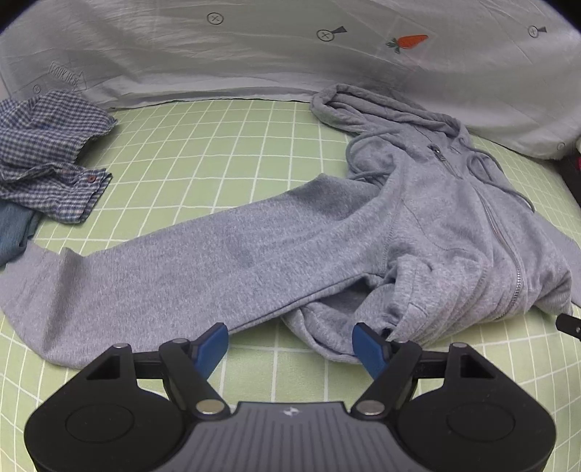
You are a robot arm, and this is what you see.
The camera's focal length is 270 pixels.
Which is further into the scene, the spot at column 162, row 339 or the spot at column 381, row 321?
The spot at column 162, row 339
Which is further into the scene, the spot at column 125, row 87 or the spot at column 78, row 138?
The spot at column 125, row 87
Which is further into the scene, the spot at column 308, row 273 or the spot at column 224, row 43?
The spot at column 224, row 43
Say how far the spot at column 78, row 138 is from the spot at column 308, row 273. [inches]
About 15.7 inches
Distance from camera to the spot at column 246, row 374: does it exceed 10 inches?
No
What is the Euclidean distance between the spot at column 381, row 321 and the spot at column 125, row 87? [inches]
About 24.9 inches
